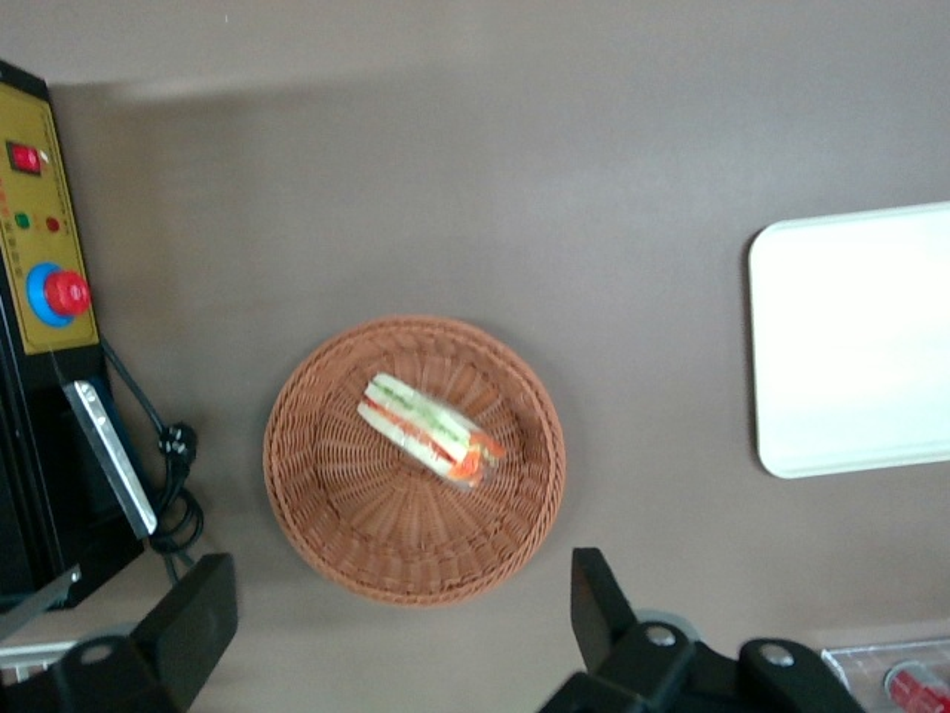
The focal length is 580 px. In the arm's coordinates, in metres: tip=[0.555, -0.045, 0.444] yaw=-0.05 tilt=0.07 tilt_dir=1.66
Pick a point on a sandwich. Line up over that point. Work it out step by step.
Sandwich: at (432, 428)
Spot straight below the gripper: (469, 374)
Offset right in the image: about -0.030 m
Offset up in the image: about -0.037 m
Image right, in the arm's axes = (cos(yaw), sin(yaw)) = (cos(-0.05), sin(-0.05)) = (0.999, -0.050)
Image up, in the arm's axes = (-sin(yaw), cos(yaw)) = (0.050, 0.999)
Move = offset right * image right + offset up * image up = -0.030 * (0.999, -0.050) + (-0.037) * (0.050, 0.999) = (-0.032, -0.035) m
Target = tip + move = (0.555, -0.045) + (-0.032, -0.035) = (0.523, -0.080) m
Length of the move = sqrt((-0.032)^2 + (-0.035)^2) = 0.047 m
Already lined up (within 0.02 m)? 0.047 >= 0.02, so no
